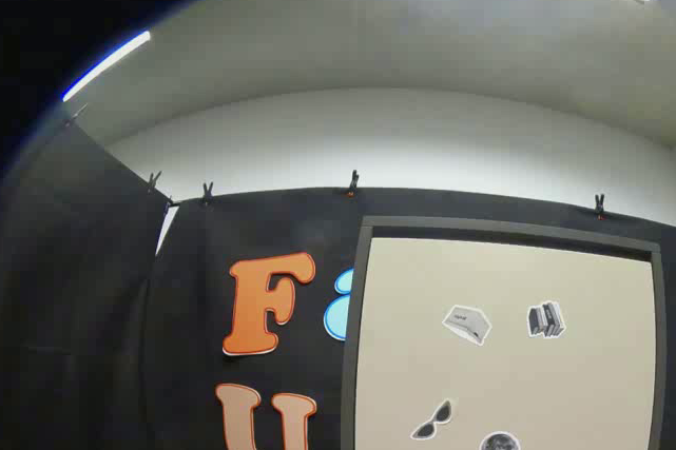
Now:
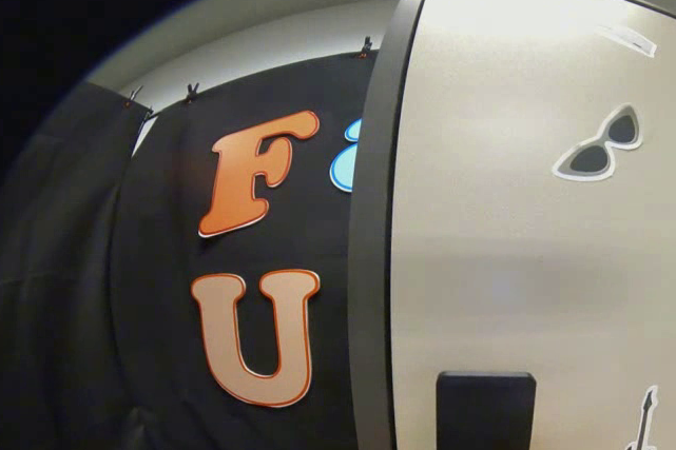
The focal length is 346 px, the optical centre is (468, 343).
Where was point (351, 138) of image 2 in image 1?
[340, 290]
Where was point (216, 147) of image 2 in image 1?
[233, 270]
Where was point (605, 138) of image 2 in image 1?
[435, 417]
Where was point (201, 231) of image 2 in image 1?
[225, 348]
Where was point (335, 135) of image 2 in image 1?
[328, 284]
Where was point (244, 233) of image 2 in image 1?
[258, 358]
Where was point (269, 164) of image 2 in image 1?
[277, 302]
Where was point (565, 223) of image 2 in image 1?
out of view
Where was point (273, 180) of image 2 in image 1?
[281, 318]
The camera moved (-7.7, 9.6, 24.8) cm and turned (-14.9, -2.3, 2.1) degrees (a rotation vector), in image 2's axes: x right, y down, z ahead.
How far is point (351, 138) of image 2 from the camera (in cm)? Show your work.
Same point in image 1: (340, 290)
Lens distortion: too large to triangulate
Depth by eye ≈ 52.1 cm
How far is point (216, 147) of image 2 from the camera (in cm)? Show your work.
Same point in image 1: (233, 270)
Lens distortion: too large to triangulate
Depth by eye ≈ 49.6 cm
